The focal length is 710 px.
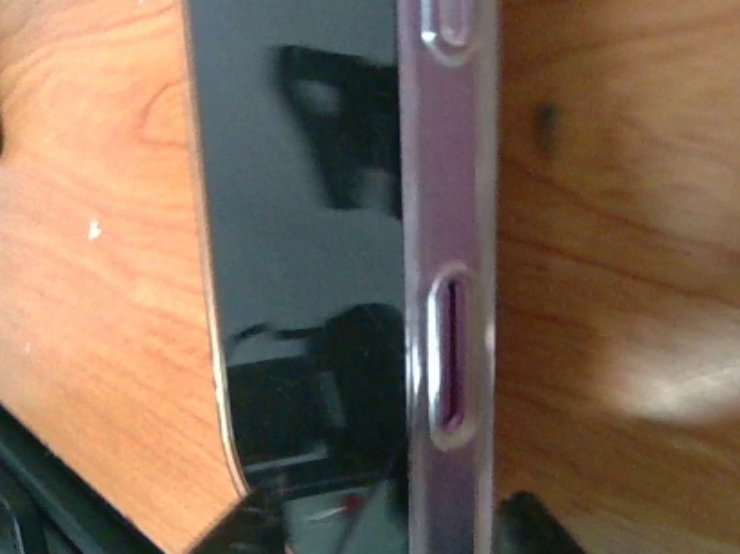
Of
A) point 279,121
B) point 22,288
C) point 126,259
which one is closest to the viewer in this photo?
point 279,121

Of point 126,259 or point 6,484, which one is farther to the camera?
point 6,484

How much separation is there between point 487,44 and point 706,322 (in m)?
0.039

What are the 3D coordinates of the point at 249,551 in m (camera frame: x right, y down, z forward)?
(-0.013, 0.030, 0.077)

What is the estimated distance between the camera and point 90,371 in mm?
220

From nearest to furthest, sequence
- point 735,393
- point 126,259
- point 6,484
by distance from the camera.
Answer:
point 735,393
point 126,259
point 6,484

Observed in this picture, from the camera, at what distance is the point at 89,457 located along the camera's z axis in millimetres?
240

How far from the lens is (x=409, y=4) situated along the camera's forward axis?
7.3 cm

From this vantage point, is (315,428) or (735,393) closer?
(735,393)

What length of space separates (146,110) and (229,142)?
0.189 ft

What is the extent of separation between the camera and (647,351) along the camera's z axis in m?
0.083

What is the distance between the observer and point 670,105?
2.92 inches

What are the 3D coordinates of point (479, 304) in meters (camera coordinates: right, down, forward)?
(0.013, 0.003, 0.084)

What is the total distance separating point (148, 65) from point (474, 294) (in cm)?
10.4

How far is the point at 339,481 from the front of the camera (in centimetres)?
9.8

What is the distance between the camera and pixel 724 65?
0.228 ft

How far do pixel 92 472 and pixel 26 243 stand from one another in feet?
0.265

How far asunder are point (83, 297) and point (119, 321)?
24 mm

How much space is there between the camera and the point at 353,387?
93 millimetres

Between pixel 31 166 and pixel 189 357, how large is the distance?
9.5 centimetres

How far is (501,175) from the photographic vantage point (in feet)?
0.302

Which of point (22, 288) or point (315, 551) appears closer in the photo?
point (315, 551)

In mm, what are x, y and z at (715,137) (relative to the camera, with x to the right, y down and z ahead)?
(36, -14, 72)
